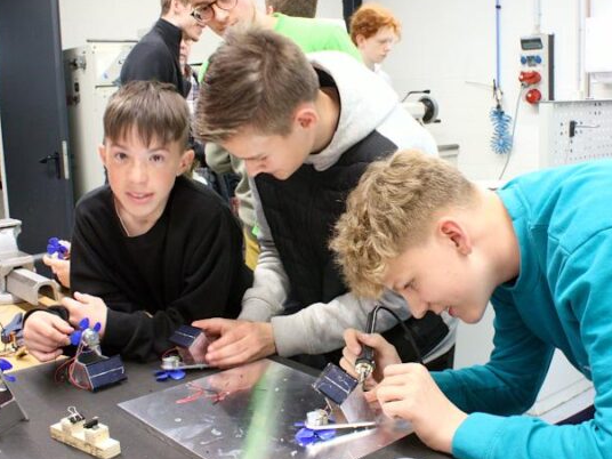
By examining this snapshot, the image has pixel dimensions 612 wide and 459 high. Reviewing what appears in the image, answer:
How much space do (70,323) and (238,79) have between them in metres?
0.54

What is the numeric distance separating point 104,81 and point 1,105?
637mm

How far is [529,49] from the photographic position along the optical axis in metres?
4.13

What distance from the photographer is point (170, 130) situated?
1.46 m

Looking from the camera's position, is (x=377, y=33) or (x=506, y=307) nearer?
(x=506, y=307)

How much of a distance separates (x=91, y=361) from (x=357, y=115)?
0.62 metres

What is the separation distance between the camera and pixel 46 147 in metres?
3.87

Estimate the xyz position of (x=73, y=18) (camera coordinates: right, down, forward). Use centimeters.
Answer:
(-133, -121, 422)

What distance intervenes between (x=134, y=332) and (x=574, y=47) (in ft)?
11.4

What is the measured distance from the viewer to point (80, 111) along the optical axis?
3.97m

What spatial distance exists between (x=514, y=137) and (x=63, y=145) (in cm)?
266

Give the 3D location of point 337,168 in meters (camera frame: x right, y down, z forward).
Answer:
(0.06, -0.11, 1.33)

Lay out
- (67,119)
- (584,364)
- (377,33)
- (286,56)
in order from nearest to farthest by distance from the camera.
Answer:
(584,364) < (286,56) < (377,33) < (67,119)

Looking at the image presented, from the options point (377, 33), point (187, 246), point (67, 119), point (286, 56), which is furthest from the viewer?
point (67, 119)

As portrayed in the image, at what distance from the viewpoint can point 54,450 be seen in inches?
38.6

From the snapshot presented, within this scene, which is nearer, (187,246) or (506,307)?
(506,307)

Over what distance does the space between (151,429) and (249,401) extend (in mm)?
155

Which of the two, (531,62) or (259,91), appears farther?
(531,62)

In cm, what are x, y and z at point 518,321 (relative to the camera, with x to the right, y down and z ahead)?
(35, 15, 116)

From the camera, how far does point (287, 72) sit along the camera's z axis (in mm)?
1226

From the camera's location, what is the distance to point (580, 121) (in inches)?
91.8

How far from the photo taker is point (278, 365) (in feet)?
4.13

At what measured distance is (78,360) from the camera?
1197mm
